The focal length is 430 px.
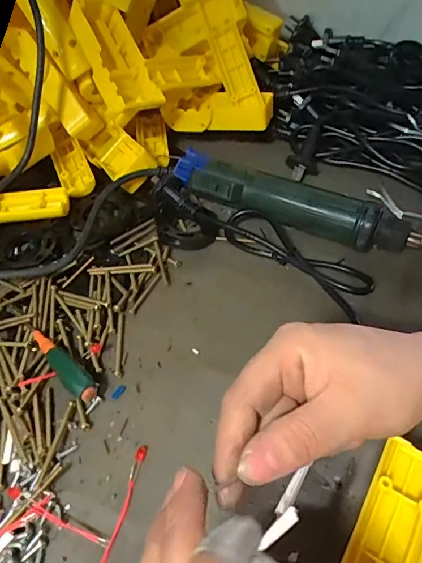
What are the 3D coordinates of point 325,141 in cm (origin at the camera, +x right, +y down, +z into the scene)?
(12.4, -15.1, 46.6)

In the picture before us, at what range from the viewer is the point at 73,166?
456 mm

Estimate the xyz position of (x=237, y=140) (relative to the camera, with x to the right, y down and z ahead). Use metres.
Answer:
(0.031, -0.164, 0.502)

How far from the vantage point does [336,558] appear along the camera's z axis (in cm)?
24.1

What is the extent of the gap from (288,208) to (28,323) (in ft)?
0.788

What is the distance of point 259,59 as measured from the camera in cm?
51.5

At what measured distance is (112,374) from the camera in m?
0.320

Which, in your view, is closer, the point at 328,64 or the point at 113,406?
the point at 113,406

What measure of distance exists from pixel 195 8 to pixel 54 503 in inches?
18.98

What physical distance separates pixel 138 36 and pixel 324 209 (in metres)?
0.296

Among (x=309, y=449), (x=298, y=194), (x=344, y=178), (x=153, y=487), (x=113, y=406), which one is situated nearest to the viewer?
(x=309, y=449)

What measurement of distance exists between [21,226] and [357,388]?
339 millimetres

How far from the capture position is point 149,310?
0.357 m

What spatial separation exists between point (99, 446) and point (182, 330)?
0.334 ft

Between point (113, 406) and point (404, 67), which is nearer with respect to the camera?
point (113, 406)

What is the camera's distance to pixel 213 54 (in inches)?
17.84

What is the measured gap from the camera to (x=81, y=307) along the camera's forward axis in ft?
1.142

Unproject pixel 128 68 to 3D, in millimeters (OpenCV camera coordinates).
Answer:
(-81, -209, 424)

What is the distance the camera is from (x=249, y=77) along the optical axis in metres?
0.447

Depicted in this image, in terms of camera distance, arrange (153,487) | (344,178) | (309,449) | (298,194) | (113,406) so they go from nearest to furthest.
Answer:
(309,449) < (153,487) < (113,406) < (298,194) < (344,178)

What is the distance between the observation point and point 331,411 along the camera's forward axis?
0.588 feet

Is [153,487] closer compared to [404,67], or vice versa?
[153,487]

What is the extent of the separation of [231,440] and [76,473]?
0.148 meters
